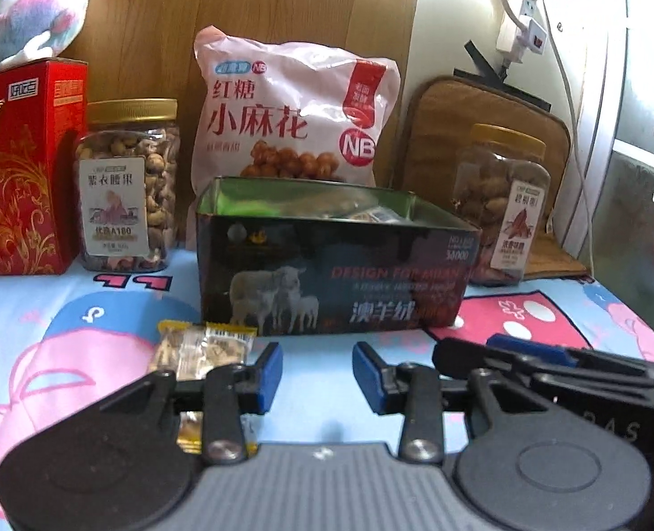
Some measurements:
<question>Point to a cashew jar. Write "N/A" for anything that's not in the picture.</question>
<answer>[128, 188]</answer>
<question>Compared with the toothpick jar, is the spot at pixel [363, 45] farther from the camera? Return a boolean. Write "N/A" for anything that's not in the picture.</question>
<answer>N/A</answer>
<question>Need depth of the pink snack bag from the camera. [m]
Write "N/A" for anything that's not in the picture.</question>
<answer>0.297 m</answer>
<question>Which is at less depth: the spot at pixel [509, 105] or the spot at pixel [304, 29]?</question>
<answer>the spot at pixel [304, 29]</answer>
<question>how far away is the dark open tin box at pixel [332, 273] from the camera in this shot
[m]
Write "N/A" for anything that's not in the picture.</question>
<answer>0.213 m</answer>
